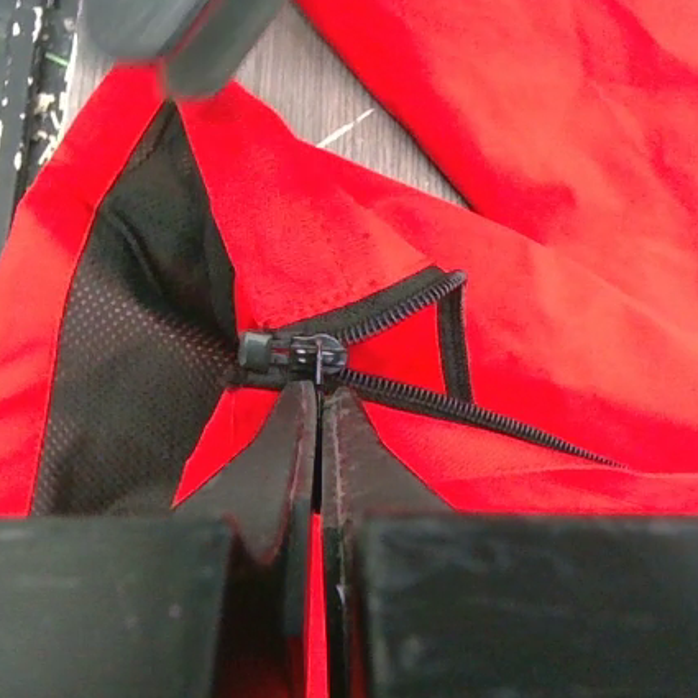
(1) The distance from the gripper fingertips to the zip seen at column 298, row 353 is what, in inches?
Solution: 0.5 in
